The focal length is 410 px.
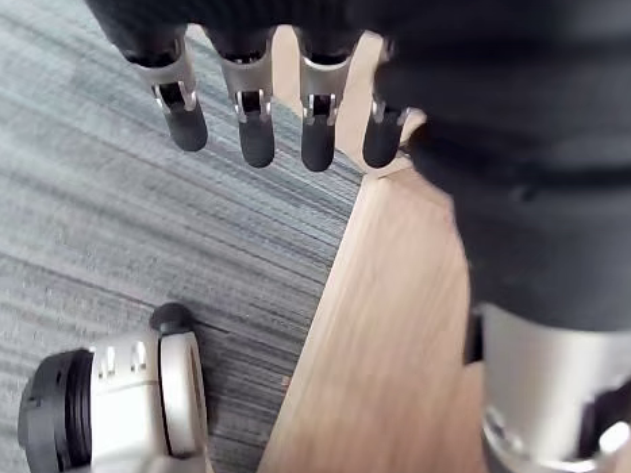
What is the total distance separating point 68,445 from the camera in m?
0.219

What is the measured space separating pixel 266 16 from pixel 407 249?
580mm

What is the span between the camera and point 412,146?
0.068m

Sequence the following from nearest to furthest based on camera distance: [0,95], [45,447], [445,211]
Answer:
[45,447]
[0,95]
[445,211]

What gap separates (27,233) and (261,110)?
18.64 inches

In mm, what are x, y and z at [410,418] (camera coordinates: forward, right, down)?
(623, 143, 274)

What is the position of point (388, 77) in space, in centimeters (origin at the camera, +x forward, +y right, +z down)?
(6.3, 1.1, -2.4)

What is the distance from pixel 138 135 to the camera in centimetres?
55.3

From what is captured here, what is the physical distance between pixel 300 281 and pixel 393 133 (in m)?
0.514

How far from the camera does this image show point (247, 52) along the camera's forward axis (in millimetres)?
117

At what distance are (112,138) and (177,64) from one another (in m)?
0.480

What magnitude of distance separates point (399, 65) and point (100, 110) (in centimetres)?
58.1

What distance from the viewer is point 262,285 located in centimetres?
60.9

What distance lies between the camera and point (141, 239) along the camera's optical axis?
546 mm

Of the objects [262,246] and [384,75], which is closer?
[384,75]

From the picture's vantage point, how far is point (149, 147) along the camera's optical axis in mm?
557

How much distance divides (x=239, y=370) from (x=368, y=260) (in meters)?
0.248

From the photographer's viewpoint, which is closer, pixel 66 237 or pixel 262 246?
pixel 66 237

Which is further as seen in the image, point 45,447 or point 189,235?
point 189,235

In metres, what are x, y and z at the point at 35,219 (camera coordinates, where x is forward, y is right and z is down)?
(0.499, -0.348, -0.021)

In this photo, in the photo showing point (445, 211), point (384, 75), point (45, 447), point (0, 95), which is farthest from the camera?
point (445, 211)

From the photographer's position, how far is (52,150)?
512 millimetres

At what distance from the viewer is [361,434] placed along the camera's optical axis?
591 millimetres
